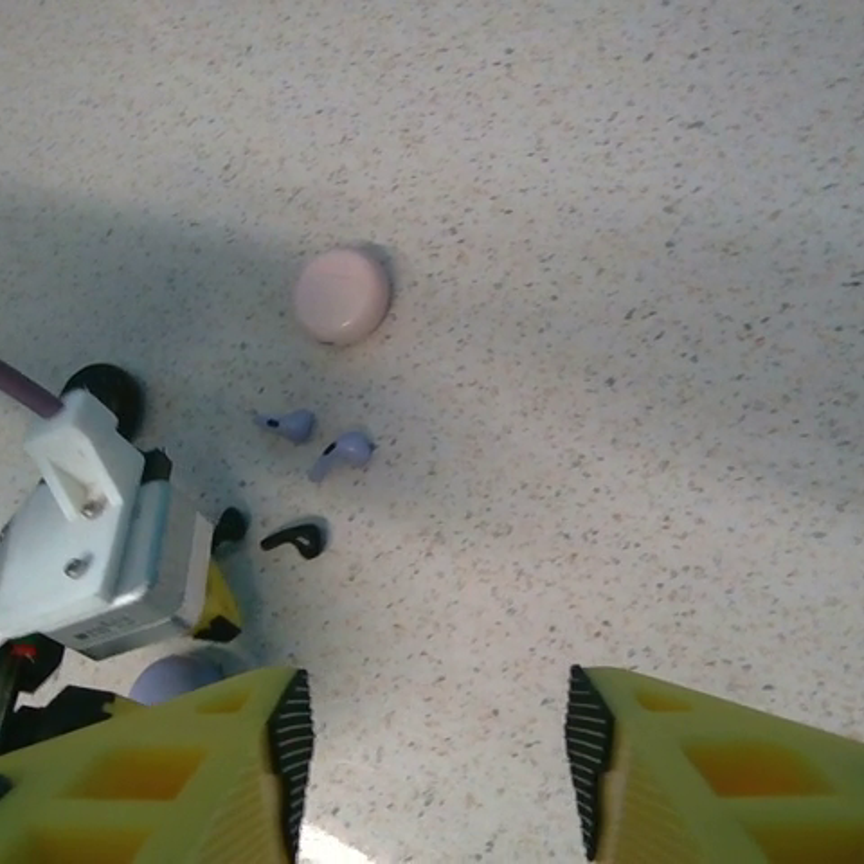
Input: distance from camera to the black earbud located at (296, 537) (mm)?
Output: 321mm from the camera.
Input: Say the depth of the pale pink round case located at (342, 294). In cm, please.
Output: The pale pink round case located at (342, 294) sits about 33.5cm away.
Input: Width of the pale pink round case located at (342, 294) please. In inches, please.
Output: About 1.9in across.
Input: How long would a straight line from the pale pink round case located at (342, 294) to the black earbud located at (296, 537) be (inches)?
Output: They're about 4.6in apart.
